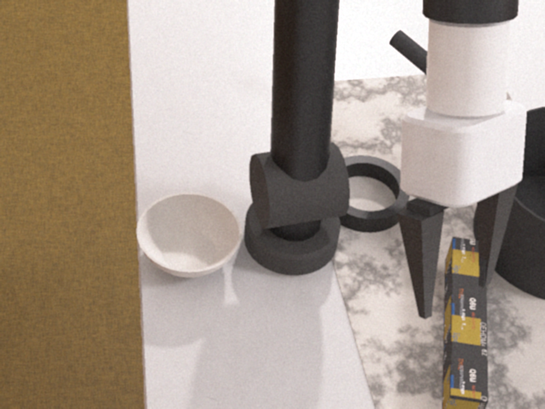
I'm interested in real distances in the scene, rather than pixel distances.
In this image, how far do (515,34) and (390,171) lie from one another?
0.367 m

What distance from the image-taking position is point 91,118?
2.478m

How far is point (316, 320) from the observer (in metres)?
1.136

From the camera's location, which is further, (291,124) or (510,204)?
(291,124)

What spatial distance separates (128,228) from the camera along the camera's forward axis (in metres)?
2.266

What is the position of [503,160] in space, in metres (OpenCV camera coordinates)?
(0.156, -0.030, 0.723)

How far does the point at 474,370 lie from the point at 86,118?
1594mm

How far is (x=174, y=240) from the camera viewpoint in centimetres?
118.8

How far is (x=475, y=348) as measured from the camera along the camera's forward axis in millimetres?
1074

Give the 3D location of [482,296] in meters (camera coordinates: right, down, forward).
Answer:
(0.218, 0.096, 1.118)

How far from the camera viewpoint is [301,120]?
105.4cm

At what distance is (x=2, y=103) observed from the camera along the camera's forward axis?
8.161 ft

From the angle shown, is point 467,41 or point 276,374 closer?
point 467,41

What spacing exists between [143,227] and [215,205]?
0.278 feet

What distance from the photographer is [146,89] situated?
4.445 feet

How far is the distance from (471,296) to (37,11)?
1.886m

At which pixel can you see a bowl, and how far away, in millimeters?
(189, 233), 1196 millimeters

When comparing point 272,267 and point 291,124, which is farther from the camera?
point 272,267
